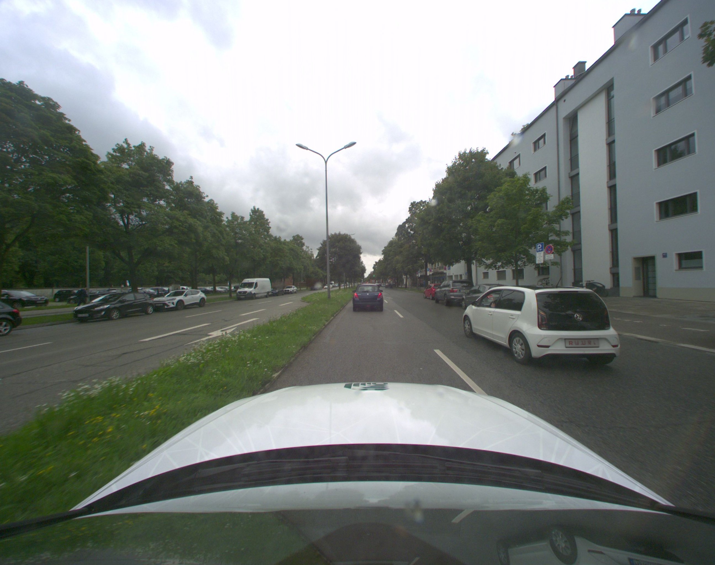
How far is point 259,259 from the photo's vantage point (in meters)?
38.3

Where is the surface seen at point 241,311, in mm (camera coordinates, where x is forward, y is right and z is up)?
(16307, -7396, -1814)

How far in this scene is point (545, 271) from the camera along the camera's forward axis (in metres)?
24.2

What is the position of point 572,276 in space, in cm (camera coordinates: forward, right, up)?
(2104, 1651, 32)

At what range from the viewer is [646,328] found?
832 cm

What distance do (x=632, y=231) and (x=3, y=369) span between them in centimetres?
2612

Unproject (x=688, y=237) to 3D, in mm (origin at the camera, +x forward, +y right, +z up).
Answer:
(13422, 16344, 2169)

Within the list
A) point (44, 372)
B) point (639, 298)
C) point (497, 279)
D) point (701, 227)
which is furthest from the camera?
point (497, 279)

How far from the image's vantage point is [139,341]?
7.57 metres

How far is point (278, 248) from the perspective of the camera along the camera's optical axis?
47717 mm

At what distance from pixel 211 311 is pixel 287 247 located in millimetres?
36961

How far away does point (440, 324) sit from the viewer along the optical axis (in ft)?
31.5

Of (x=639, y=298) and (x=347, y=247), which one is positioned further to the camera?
(x=347, y=247)

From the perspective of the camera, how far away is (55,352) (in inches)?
263

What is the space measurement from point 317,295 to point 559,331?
21957 millimetres

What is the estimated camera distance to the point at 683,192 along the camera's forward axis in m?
13.6

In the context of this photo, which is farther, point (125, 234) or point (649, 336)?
point (125, 234)

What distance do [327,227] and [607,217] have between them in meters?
18.9

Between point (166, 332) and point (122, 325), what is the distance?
4727mm

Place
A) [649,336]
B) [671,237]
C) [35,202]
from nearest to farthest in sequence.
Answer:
[649,336] < [35,202] < [671,237]

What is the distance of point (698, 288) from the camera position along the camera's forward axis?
13028mm

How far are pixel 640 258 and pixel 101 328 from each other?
91.2ft

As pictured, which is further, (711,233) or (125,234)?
(125,234)
